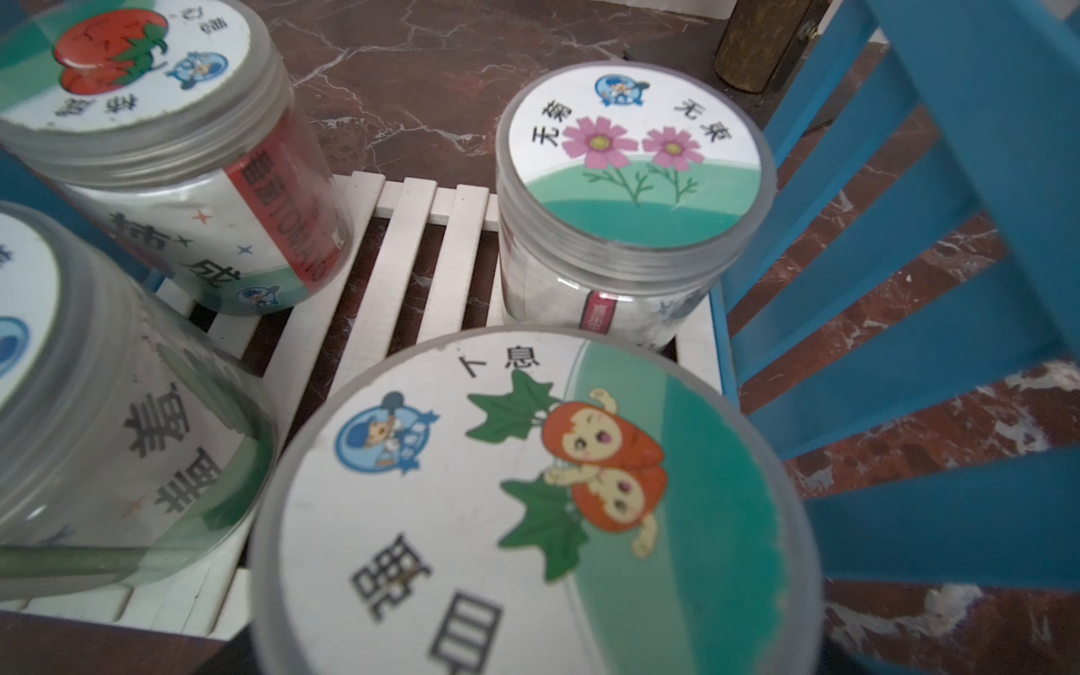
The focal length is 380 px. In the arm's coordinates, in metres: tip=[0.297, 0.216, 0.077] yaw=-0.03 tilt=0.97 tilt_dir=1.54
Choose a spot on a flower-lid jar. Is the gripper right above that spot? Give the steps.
Flower-lid jar: at (633, 157)
Spot straight below the gripper: (527, 561)
Offset right in the image: about 0.029 m
Offset up in the image: about 0.097 m
Image right, in the arm's axes = (cos(yaw), sin(yaw)) = (cos(-0.03), sin(-0.03)) = (1.000, -0.030)
Image up, in the arm's axes = (-sin(yaw), cos(yaw)) = (0.030, 1.000)
Move = offset right * image right + offset up * image up = 0.029 * (1.000, -0.030) + 0.097 * (0.030, 1.000) = (0.032, 0.096) m
New position = tip + move = (0.297, 0.216) + (0.032, 0.096) = (0.329, 0.312) m
Length of the move = sqrt(0.032^2 + 0.096^2) = 0.101 m
Lined up (within 0.02 m)? 0.101 >= 0.02, so no
